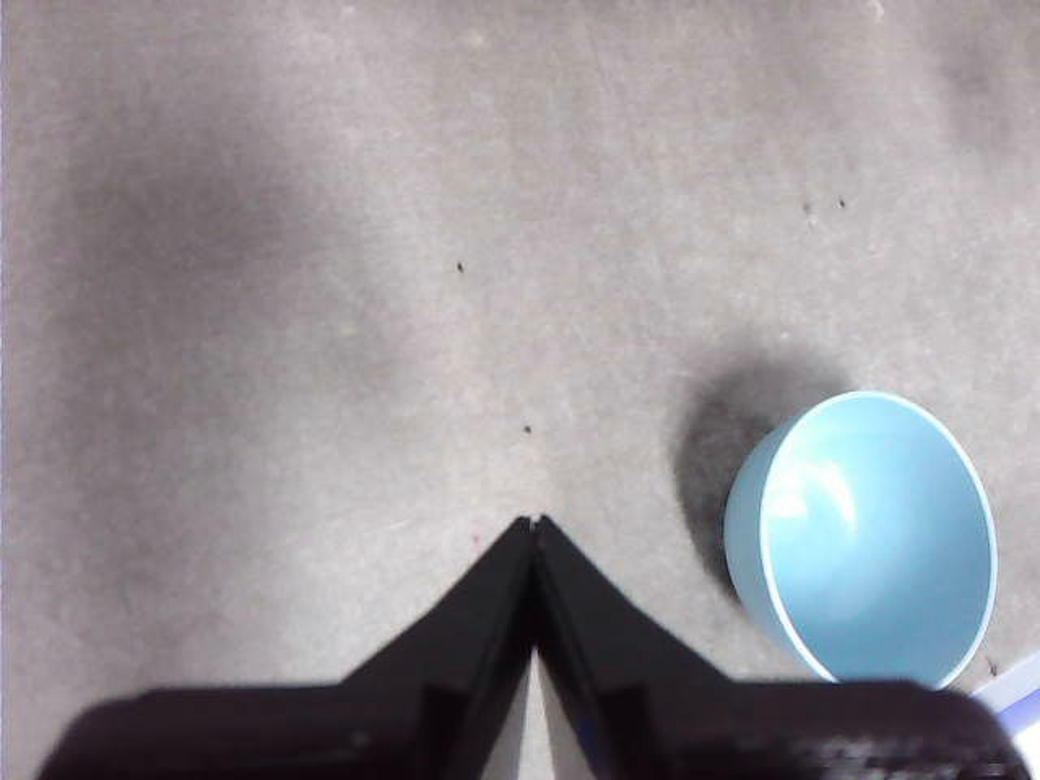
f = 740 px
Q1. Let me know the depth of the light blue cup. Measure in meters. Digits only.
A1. 0.351

